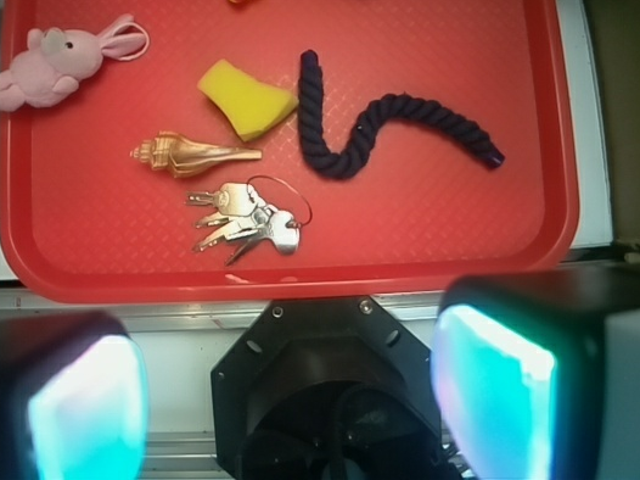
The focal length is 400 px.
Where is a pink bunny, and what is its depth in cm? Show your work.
Location: (46, 72)
Edge pixels: (47, 30), (78, 86)
Span in pixels = sqrt((78 - 47)^2 + (86 - 30)^2) = 64 px
Actual span ≈ 4.0 cm
Distance = focal length * actual span / span in pixels = 400 * 4.0 / 64 = 25.0 cm
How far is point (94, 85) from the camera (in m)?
0.291
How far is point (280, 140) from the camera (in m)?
0.288
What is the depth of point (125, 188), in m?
0.285
